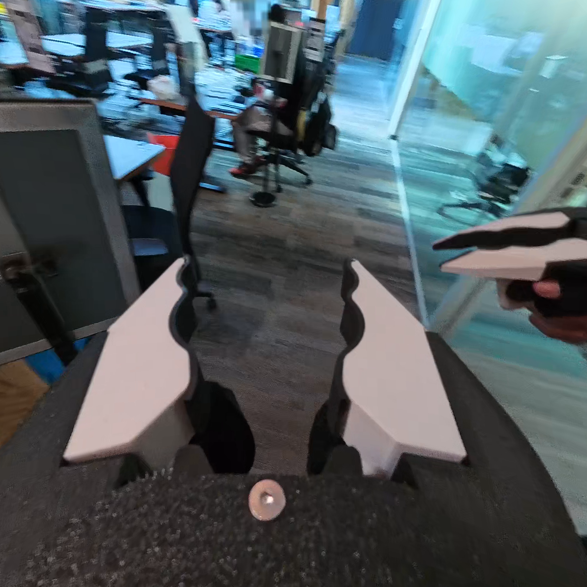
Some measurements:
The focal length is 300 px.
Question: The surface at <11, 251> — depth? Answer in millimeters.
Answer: about 303 mm

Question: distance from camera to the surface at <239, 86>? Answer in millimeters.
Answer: about 2654 mm

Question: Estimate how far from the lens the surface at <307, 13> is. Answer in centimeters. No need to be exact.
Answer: about 303 cm

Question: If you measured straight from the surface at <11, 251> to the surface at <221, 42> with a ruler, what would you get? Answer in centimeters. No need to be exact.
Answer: about 415 cm

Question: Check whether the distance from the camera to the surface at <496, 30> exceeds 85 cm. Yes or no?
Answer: yes

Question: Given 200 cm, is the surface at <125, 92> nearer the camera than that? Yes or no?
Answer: no

